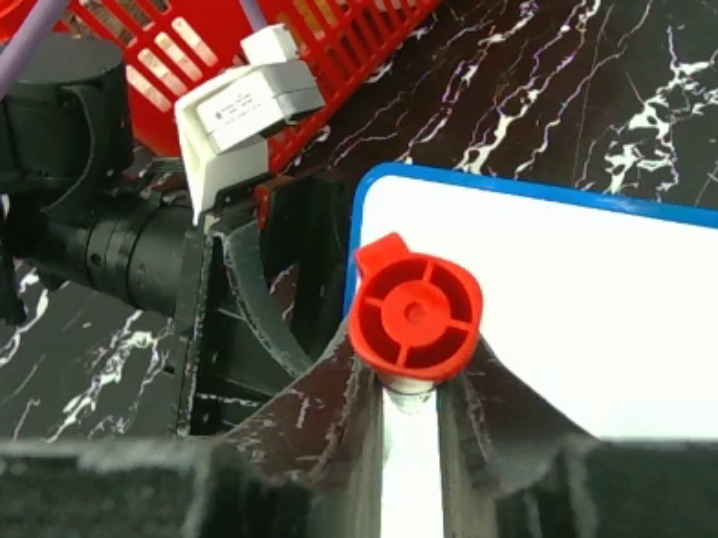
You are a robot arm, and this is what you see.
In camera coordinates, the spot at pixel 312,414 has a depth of 0.090 m.
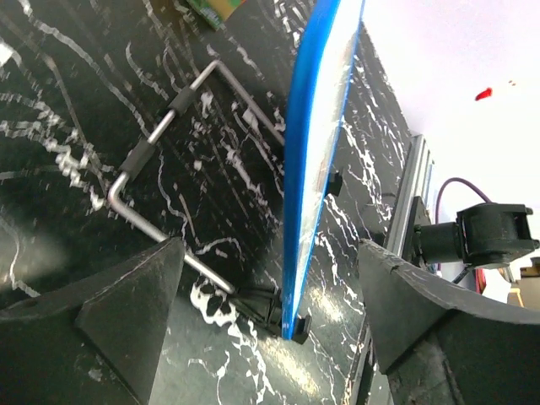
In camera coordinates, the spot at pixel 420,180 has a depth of 0.649 m.
